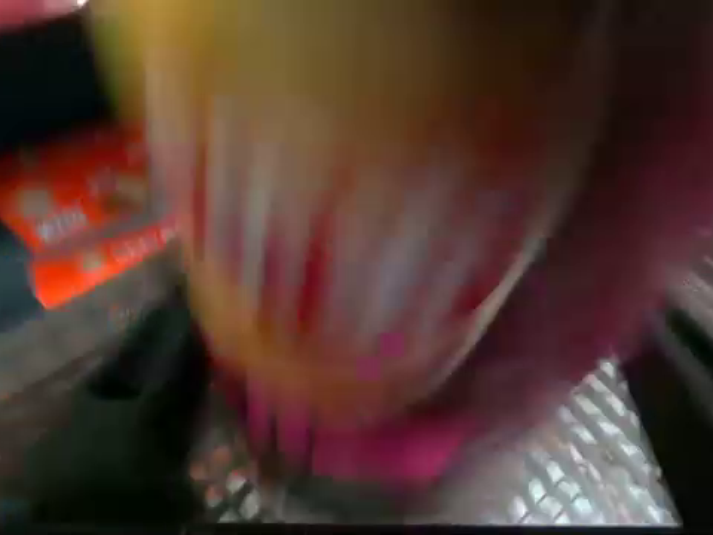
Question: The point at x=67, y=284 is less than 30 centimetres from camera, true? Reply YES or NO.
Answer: NO

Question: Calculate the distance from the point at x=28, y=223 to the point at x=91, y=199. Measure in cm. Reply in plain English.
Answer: The direct distance between the point at x=28, y=223 and the point at x=91, y=199 works out to 5.8 centimetres.

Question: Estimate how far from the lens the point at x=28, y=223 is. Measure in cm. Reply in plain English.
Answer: The estimated depth of the point at x=28, y=223 from the camera is 47.9 centimetres.

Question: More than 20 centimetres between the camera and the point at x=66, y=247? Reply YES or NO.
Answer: YES

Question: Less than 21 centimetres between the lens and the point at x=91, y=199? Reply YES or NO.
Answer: NO

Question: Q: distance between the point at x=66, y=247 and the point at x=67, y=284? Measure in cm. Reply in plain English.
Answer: distance from the point at x=66, y=247 to the point at x=67, y=284 is roughly 3.7 centimetres

